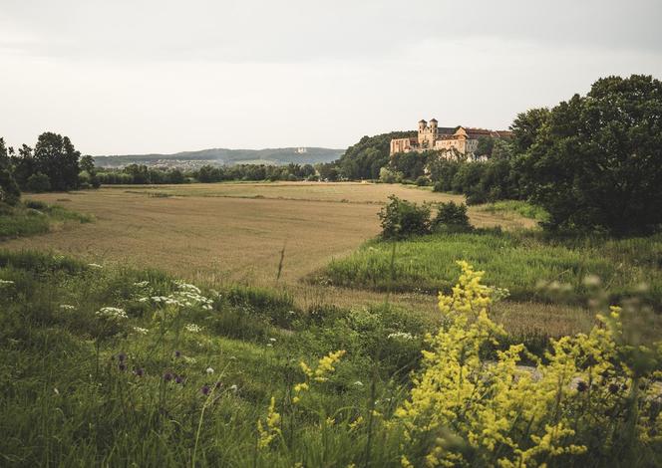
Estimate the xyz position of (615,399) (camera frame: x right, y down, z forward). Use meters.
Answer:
(2.11, 1.23, 3.62)

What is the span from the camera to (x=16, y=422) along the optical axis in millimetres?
3578

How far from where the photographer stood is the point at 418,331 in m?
13.4

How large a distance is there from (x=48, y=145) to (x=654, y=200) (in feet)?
246

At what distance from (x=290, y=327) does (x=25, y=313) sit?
7188 millimetres

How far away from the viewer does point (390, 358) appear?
10875 mm

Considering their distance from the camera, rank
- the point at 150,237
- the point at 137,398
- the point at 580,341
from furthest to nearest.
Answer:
the point at 150,237
the point at 137,398
the point at 580,341

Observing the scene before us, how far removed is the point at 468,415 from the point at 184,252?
30562 millimetres

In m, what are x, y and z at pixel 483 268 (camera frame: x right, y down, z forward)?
(7.14, 1.61, 22.91)

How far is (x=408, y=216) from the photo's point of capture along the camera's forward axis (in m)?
32.3

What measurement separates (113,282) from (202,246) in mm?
21325

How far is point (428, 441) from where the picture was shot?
316cm

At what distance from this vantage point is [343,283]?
22.7m

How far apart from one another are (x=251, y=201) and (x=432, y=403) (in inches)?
3045

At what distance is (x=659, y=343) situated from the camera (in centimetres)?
252

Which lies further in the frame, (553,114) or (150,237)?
(150,237)

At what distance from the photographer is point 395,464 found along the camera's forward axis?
10.1 feet

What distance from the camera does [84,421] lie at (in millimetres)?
3717

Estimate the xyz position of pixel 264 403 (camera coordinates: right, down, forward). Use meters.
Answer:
(-0.91, 2.32, 6.67)

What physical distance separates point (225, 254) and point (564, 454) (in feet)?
98.7

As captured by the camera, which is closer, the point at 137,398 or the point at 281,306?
the point at 137,398

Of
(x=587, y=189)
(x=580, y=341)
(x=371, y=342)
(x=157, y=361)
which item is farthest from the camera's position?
(x=587, y=189)

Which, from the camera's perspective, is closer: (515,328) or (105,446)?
(105,446)
